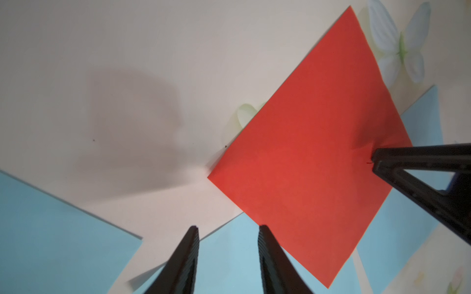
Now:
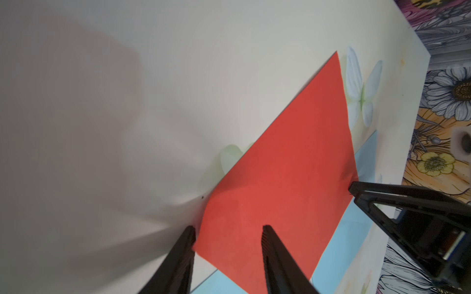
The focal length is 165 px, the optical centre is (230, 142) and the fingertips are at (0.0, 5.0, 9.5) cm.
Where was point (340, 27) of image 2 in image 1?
out of view
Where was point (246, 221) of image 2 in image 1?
[267, 175]
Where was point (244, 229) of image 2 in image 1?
[265, 182]
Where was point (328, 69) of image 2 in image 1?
[342, 25]
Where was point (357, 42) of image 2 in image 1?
out of view
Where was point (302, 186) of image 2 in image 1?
[327, 145]
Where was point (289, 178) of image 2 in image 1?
[309, 136]
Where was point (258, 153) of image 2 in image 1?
[271, 111]
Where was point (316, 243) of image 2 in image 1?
[355, 214]
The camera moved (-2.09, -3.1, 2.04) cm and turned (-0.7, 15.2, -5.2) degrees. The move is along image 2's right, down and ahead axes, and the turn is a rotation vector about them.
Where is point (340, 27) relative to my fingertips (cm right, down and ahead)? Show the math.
Match in image 1: out of view, so can't triangulate
Depth by eye ≈ 15.4 cm
Right of the camera ≈ 10.3 cm
Down from the camera ≈ -10.0 cm
Offset = (right, down, depth) - fingertips = (10.3, -10.0, 15.4) - (0.0, 5.0, 9.5) = (10.3, -15.0, 5.9) cm
If I closed now, would that point be between the fingertips? no
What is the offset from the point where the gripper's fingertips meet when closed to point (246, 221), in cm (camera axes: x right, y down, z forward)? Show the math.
Match in image 1: (267, 175)
Lens distortion: small
Corrected for the turn = (267, 175) rotated by (0.7, -15.2, 5.2) degrees = (220, 173)
Disparity in y = 173 - 221 = -48 px
Pixels from centre = 173 - 142 = 31 px
Depth = (focal length × move down - pixels from centre × move ahead) / disparity = (165 × (-3.1) - 31 × 2.04) / (-48) = (-511.5 - 63.24) / (-48) = -574.74 / (-48) = 12.0 cm
Right of the camera ≈ 1.2 cm
Down from the camera ≈ 5.4 cm
Offset = (right, down, depth) - fingertips = (1.2, 5.4, 12.0) - (0.0, 5.0, 9.5) = (1.2, 0.4, 2.5) cm
If I closed now, would that point be between the fingertips? no
